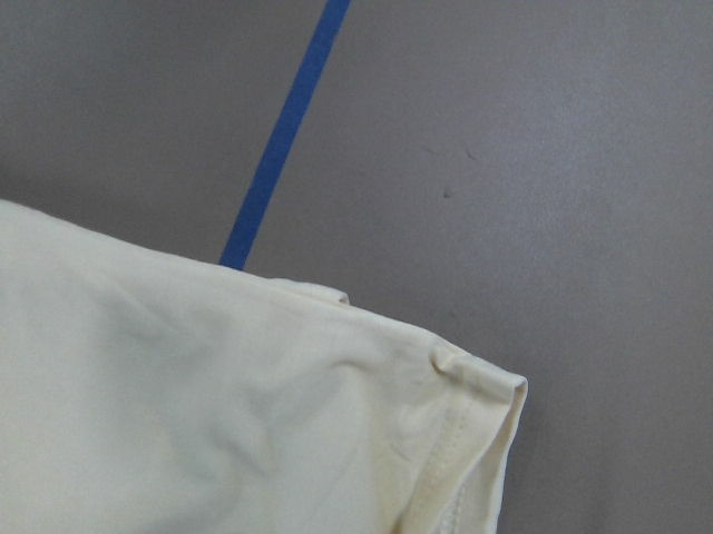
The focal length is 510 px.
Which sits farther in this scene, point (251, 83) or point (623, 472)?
point (251, 83)

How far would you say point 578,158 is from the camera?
0.733ft

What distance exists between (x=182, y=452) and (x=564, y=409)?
0.464 feet

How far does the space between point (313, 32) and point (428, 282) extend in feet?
0.40

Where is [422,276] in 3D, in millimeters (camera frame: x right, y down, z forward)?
(26, 4, 208)

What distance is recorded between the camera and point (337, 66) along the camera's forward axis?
0.23m

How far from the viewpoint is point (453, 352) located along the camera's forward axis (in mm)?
196

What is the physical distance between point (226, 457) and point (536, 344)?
0.406ft

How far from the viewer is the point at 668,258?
0.22 meters

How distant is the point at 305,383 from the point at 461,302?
7.2cm

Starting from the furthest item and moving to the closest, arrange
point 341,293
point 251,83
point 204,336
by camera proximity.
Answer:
point 251,83
point 341,293
point 204,336

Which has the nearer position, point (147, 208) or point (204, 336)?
point (204, 336)

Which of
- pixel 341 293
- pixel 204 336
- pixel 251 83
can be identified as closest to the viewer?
pixel 204 336

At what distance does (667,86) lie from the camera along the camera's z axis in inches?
9.19

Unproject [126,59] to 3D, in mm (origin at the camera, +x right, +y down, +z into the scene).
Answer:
(-100, -89, 222)

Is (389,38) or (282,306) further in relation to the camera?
(389,38)

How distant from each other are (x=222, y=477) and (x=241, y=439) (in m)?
0.01

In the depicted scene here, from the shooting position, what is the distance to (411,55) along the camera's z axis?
0.755 feet

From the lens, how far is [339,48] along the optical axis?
0.23 m

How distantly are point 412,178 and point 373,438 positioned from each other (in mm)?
106

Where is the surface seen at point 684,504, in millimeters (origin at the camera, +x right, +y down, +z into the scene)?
(124, 91, 194)

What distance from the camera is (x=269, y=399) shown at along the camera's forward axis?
6.83 inches

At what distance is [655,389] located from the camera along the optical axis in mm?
203
